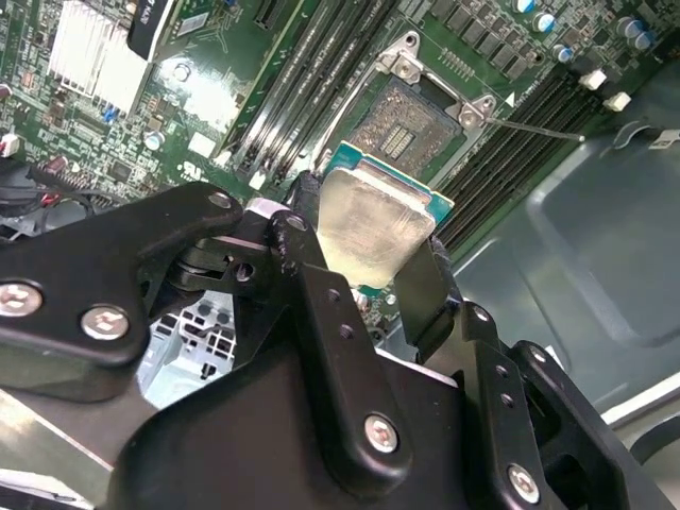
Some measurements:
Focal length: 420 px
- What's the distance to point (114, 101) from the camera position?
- It's roughly 23.1 centimetres from the lens.
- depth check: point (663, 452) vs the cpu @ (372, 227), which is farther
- Point (663, 452) is deeper.
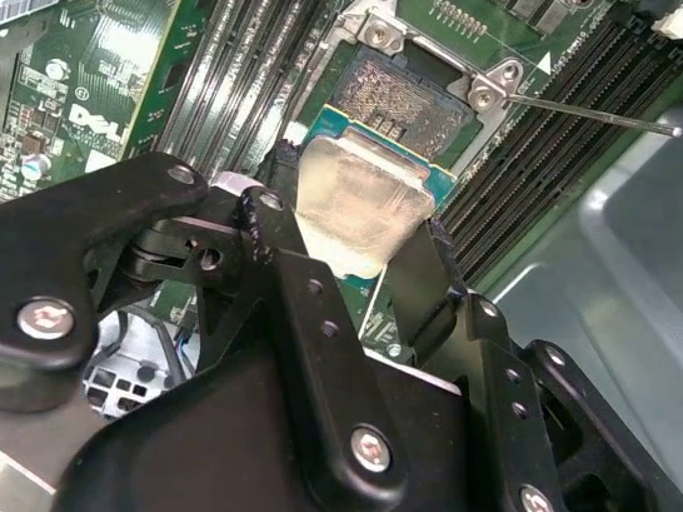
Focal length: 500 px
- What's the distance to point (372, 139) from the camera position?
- It's roughly 13.8 centimetres from the lens.
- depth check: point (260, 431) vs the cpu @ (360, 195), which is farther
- The cpu @ (360, 195) is deeper.
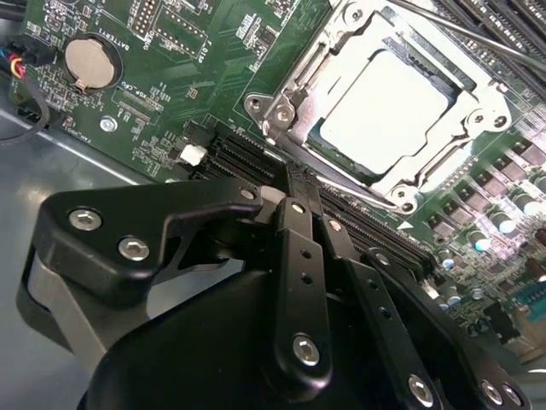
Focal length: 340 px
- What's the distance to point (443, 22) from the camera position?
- It's roughly 12.8 centimetres from the lens.
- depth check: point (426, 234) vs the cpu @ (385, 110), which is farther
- Point (426, 234) is deeper.
